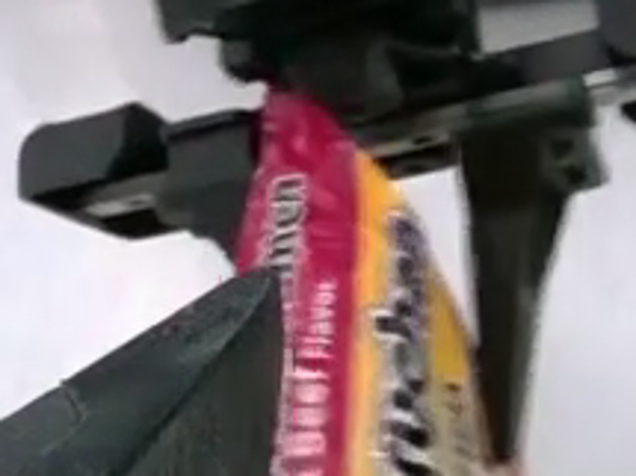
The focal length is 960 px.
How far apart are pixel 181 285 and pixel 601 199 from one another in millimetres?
202

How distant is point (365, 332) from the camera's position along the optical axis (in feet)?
0.565

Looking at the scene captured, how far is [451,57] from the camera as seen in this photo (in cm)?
22.1

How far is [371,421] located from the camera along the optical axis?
16.3 centimetres

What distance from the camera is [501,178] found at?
0.695ft

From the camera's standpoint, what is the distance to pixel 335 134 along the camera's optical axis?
0.198 meters

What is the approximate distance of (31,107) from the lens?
21.74 inches

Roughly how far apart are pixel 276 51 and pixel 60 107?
1.167ft

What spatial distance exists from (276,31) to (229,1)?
3.4cm

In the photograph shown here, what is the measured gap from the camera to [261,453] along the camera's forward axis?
0.099 metres

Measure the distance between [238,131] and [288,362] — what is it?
0.280 feet

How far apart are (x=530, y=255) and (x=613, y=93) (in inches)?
1.65

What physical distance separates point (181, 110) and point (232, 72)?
1.018 feet

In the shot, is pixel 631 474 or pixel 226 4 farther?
pixel 631 474

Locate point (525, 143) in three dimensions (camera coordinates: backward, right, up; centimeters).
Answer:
(-20.8, 4.6, 2.1)

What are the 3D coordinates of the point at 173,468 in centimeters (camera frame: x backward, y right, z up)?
(-7.5, -1.1, -1.7)

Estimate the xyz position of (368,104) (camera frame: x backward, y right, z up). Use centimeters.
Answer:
(-22.0, 1.2, 3.1)

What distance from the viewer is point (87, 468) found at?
0.066 metres

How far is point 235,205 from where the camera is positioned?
0.231 m
